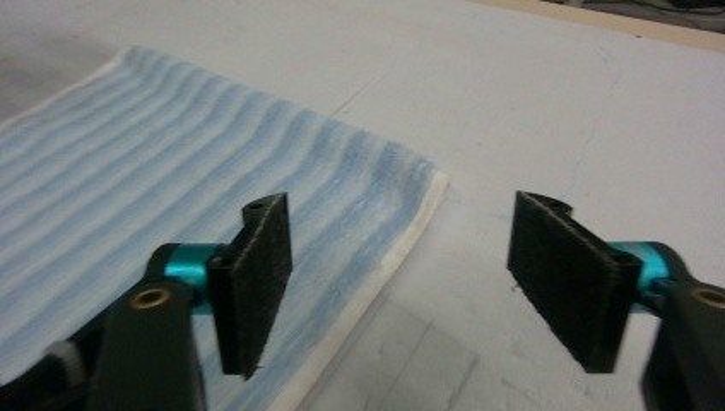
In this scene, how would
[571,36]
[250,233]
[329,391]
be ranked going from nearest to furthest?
[250,233], [329,391], [571,36]

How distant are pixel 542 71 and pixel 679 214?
0.122 m

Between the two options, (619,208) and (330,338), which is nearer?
(330,338)

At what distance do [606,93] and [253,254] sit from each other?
9.26 inches

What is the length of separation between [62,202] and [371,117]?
0.175 m

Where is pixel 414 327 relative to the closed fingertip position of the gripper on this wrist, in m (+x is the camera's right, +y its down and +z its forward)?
(0.011, 0.040, 0.028)

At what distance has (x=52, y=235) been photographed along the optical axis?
0.598 feet

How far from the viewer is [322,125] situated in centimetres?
21.9

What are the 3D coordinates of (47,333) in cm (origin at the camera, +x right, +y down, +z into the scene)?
(-12.7, 5.2, 14.9)

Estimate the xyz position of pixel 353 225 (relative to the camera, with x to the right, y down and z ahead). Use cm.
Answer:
(-0.4, 0.9, 17.3)

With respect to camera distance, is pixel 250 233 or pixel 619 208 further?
pixel 619 208

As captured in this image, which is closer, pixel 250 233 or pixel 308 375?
pixel 250 233

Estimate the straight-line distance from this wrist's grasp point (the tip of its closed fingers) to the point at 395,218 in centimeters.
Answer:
6.1

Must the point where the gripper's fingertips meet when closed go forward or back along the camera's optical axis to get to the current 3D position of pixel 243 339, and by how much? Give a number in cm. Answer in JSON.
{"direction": "back", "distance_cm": 4.3}

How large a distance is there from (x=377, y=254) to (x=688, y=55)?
24.9cm

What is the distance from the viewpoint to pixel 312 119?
8.81 inches

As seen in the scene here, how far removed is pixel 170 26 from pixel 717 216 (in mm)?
400

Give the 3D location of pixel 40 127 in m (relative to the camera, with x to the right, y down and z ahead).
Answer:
(-0.211, -0.051, 0.242)

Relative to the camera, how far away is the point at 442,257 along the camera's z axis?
6.25 inches

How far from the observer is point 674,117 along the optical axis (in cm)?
20.3

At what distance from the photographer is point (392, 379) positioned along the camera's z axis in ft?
0.424

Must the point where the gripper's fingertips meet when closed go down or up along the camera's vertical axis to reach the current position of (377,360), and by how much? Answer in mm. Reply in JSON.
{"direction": "down", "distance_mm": 49}

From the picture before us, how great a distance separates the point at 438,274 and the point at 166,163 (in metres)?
0.161

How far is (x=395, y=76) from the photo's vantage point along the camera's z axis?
0.815ft

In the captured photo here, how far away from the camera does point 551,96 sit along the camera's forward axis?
0.223 m

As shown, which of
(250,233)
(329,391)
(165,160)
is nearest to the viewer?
(250,233)

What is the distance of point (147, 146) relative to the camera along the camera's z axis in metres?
0.221
